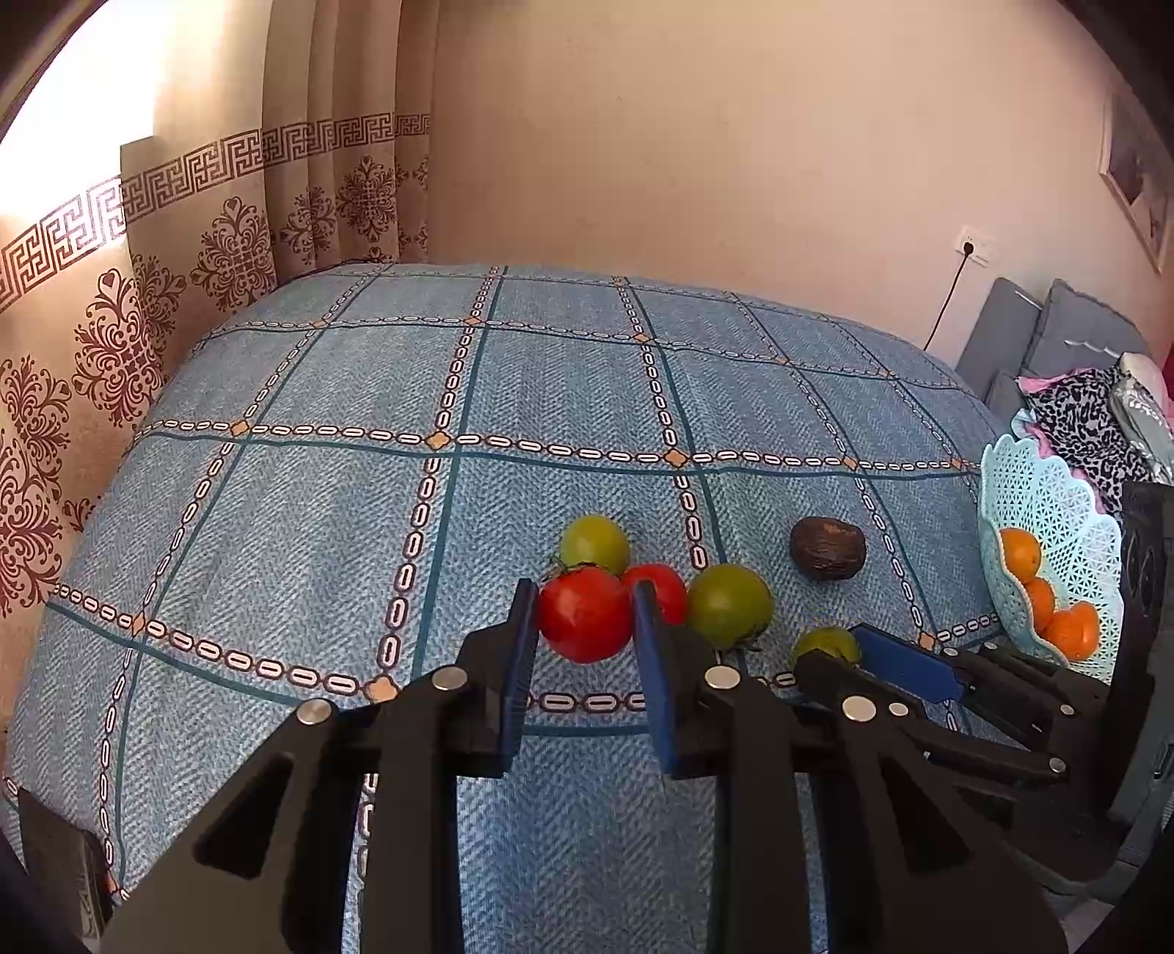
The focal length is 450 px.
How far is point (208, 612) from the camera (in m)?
0.14
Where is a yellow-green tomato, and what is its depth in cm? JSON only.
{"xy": [731, 604], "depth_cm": 15.6}
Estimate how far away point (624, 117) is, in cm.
75.7
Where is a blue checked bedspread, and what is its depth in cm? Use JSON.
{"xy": [336, 494], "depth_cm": 19.2}
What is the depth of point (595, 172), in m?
0.85
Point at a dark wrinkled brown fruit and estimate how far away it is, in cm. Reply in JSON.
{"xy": [829, 548], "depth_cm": 18.6}
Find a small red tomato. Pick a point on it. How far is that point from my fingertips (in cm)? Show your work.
Where the fingertips would meet: pixel (580, 600), depth ~ 13.1 cm
Small red tomato: pixel (585, 610), depth ~ 11.4 cm
Forward = object depth - fingertip depth = 11.4 - 13.1 = -1.7 cm
Right of the fingertips ~ 0.1 cm
Down from the fingertips ~ -0.1 cm
Total distance = sqrt(forward**2 + right**2 + down**2) = sqrt((-1.7)**2 + 0.1**2 + (-0.1)**2) = 1.7 cm
